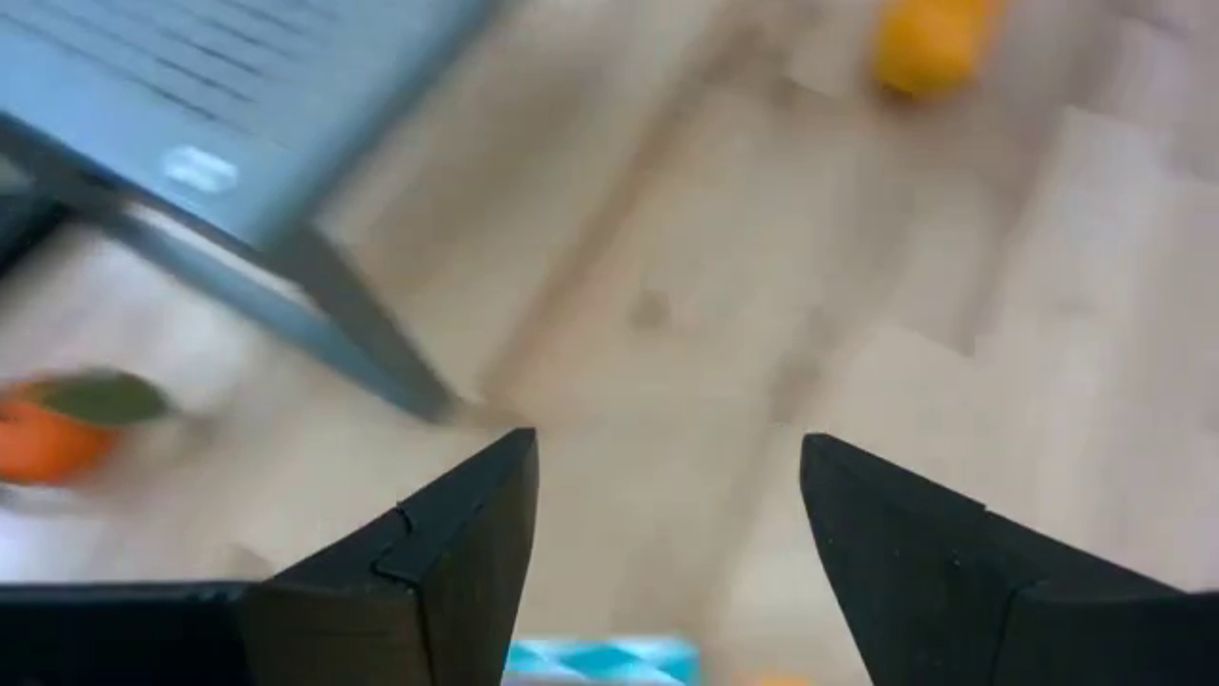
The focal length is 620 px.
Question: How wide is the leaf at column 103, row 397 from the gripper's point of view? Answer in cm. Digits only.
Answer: 2.2

